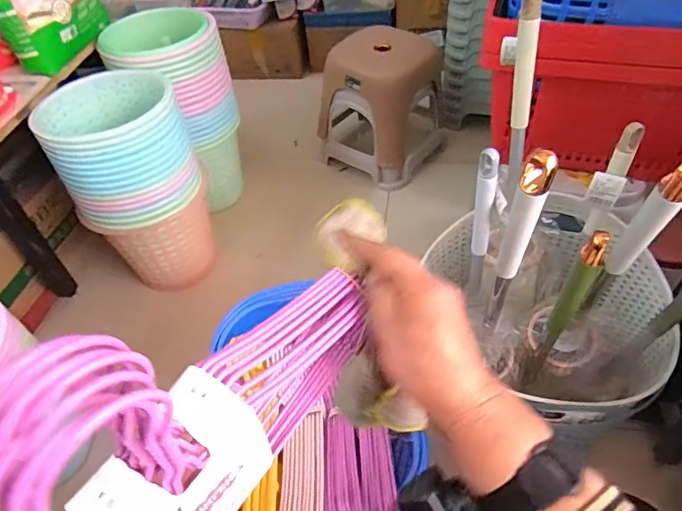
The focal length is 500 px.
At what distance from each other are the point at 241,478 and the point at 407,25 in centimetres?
173.2

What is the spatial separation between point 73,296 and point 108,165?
1.448 ft

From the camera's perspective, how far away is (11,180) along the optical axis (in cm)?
104.0

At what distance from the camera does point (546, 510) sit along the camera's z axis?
0.860 ft

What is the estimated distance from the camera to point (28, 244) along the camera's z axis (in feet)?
3.66

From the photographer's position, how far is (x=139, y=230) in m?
1.03

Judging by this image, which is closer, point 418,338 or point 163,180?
point 418,338

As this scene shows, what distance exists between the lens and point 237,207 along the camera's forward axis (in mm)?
1431

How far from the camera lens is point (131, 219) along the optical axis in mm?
1008

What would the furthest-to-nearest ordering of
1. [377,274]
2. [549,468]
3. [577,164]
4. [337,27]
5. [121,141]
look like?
[337,27]
[121,141]
[577,164]
[377,274]
[549,468]

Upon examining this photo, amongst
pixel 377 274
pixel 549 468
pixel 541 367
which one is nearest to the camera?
pixel 549 468

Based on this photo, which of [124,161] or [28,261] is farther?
[28,261]

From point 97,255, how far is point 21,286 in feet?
0.59

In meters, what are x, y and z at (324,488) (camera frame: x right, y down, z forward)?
(-0.021, 0.283, 0.602)

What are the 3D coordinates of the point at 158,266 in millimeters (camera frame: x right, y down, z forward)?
(-415, 26, 1128)

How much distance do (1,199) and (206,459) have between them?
3.437 ft

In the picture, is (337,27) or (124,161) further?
(337,27)

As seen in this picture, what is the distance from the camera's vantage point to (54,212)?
122.4cm

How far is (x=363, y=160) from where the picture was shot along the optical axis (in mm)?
1404

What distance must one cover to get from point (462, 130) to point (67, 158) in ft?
3.51

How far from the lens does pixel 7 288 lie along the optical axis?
1144 mm

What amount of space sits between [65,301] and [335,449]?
2.914 ft

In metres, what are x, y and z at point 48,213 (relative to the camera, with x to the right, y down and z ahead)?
(-0.712, -0.103, 1.208)
